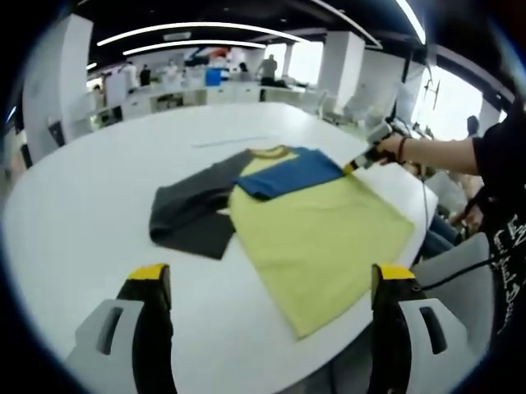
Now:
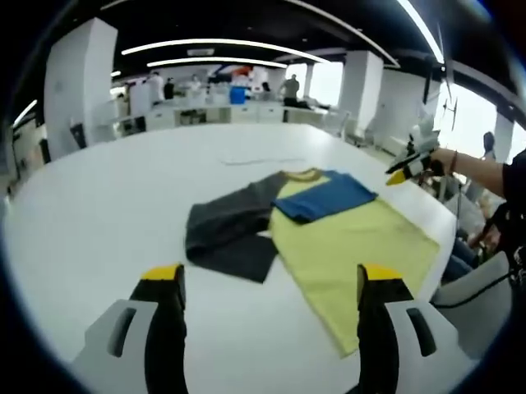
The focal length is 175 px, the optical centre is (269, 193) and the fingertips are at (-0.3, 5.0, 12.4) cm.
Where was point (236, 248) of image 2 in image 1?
[196, 227]
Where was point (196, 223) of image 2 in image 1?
[160, 205]
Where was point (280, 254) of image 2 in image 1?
[237, 231]
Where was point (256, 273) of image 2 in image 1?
[214, 251]
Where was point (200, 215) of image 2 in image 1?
[163, 197]
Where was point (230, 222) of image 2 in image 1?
[191, 202]
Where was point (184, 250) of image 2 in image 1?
[148, 232]
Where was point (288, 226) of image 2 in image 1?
[248, 203]
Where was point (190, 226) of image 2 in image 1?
[154, 208]
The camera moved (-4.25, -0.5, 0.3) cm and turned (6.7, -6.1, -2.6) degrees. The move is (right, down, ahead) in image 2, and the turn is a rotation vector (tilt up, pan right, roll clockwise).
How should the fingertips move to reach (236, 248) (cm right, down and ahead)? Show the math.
In image 1: (196, 227)
Lens distortion: too large to triangulate
Depth ≈ 26.4 cm
Right of the camera ≈ -5.3 cm
Down from the camera ≈ 8.8 cm
Offset = (right, down, depth) - fingertips = (-5.3, 8.8, 26.4) - (-0.3, 5.0, 12.4) = (-5.0, 3.8, 14.0) cm
Between the fingers? no
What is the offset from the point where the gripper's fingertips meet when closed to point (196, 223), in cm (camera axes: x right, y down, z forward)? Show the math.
In image 1: (160, 205)
Lens distortion: too large to triangulate
Depth ≈ 28.3 cm
Right of the camera ≈ -12.7 cm
Down from the camera ≈ 5.4 cm
Offset = (right, down, depth) - fingertips = (-12.7, 5.4, 28.3) - (-0.3, 5.0, 12.4) = (-12.4, 0.4, 15.9) cm
Between the fingers? no
